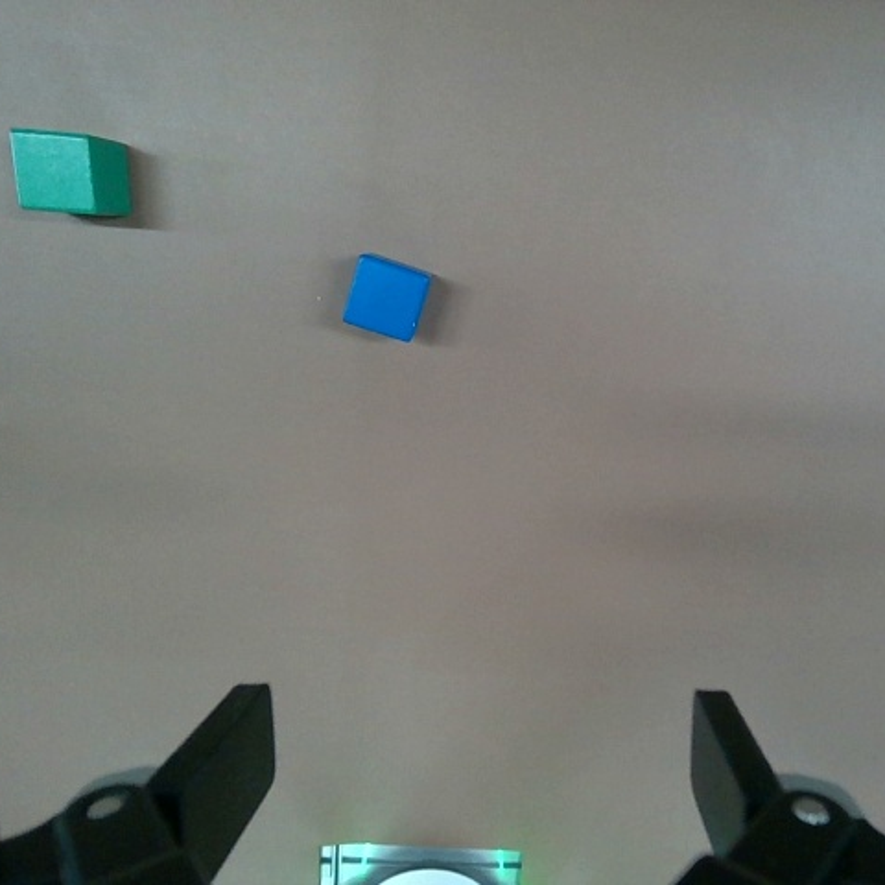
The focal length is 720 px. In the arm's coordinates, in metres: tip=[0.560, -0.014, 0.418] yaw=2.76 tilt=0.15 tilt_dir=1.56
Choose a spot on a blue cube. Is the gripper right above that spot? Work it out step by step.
Blue cube: at (388, 295)
Spot straight below the gripper: (489, 386)
Offset right in the image: about -0.069 m
Offset up in the image: about 0.075 m
Image right, in the arm's axes = (cos(yaw), sin(yaw)) = (cos(2.76), sin(2.76)) = (-0.928, 0.372)
Image up, in the arm's axes = (-sin(yaw), cos(yaw)) = (-0.372, -0.928)
Move = offset right * image right + offset up * image up = -0.069 * (-0.928, 0.372) + 0.075 * (-0.372, -0.928) = (0.036, -0.095) m
New position = tip + move = (0.560, -0.014) + (0.036, -0.095) = (0.596, -0.109) m
Length of the move = sqrt(0.036^2 + (-0.095)^2) = 0.102 m
Lined up (within 0.02 m)? 0.102 >= 0.02, so no
